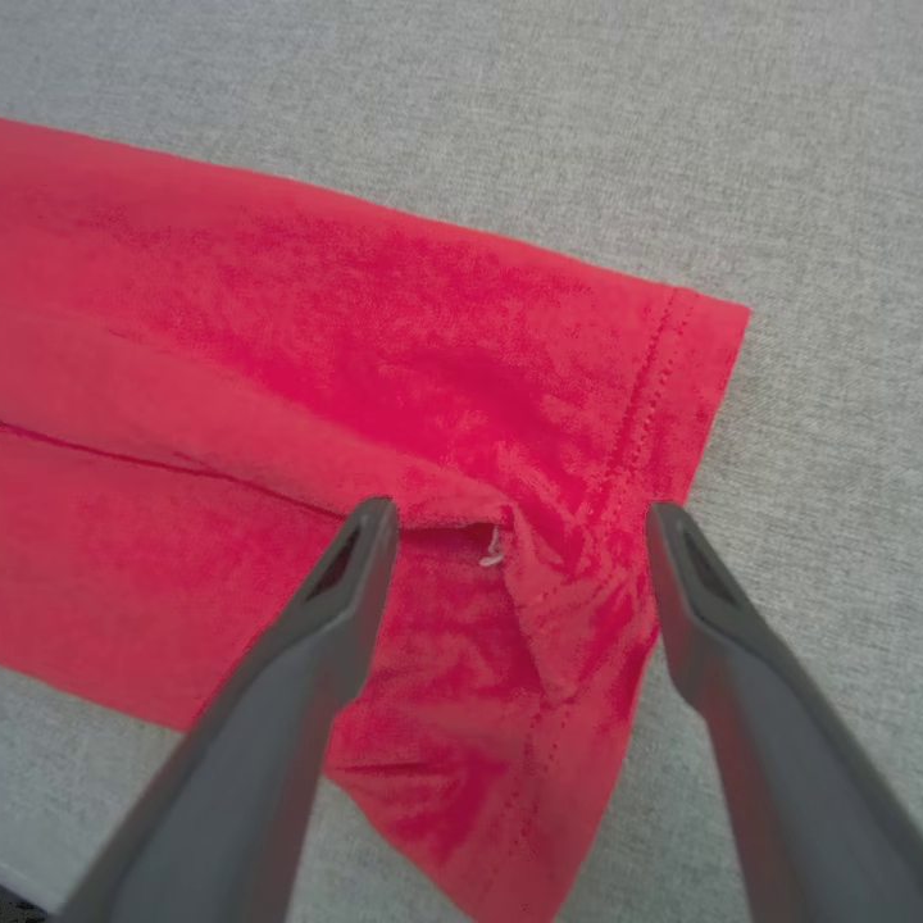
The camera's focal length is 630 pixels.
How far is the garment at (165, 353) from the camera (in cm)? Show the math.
Real size ≈ 14.2 cm
Endpoints: (70, 693), (218, 167)
Size in pixels = √((218 - 70)² + (693 - 167)²) = 546 px
Distance = focal length · real size / size in pixels = 630 · 14.2 / 546 = 16.4 cm
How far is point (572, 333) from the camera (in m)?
0.143
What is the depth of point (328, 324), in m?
0.160
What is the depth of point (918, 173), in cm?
16.6
